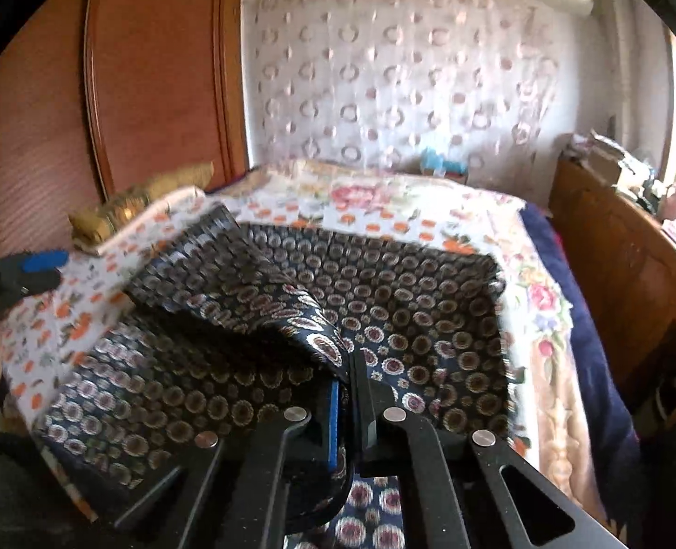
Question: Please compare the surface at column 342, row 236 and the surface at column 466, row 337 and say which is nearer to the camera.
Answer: That's the surface at column 466, row 337.

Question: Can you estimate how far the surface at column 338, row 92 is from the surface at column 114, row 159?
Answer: approx 162 centimetres

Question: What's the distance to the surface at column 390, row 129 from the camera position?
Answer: Somewhere near 188 centimetres.

